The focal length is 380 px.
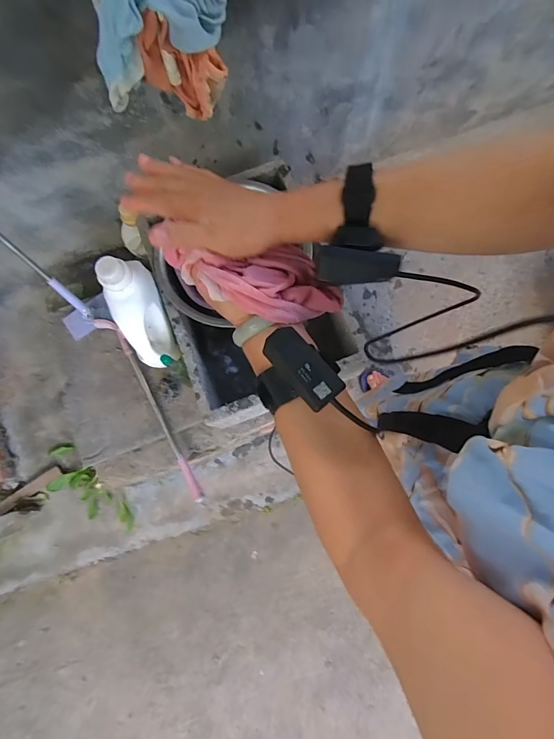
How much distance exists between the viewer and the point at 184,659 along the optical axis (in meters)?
1.29

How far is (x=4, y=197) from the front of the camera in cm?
100.4

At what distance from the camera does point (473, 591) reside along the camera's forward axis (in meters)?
0.21

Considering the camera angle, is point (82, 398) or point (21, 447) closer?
point (82, 398)

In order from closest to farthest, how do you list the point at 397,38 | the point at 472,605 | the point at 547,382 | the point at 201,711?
the point at 472,605, the point at 547,382, the point at 397,38, the point at 201,711

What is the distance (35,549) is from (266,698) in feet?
3.11

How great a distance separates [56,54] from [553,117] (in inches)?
77.93

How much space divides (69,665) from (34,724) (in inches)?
7.91

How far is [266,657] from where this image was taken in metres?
1.28

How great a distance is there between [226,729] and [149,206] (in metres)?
1.62

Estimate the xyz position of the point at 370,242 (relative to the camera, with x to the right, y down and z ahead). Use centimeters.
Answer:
(7.9, -10.6, 31.8)

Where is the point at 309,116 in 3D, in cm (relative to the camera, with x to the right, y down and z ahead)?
(9.8, -75.7, 113.2)

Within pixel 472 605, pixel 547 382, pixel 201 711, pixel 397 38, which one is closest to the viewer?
pixel 472 605

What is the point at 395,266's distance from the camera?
32.7 cm

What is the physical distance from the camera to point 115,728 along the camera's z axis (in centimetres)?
126.3

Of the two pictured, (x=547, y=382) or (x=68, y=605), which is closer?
(x=547, y=382)

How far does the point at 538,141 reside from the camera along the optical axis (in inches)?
10.74

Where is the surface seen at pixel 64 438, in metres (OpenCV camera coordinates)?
(-0.761, 0.246, 1.357)

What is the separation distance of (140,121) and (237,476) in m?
1.12

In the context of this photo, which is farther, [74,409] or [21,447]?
[21,447]

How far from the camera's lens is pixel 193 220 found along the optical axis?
0.35 m

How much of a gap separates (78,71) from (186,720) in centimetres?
185.8

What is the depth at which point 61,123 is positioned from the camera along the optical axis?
870mm
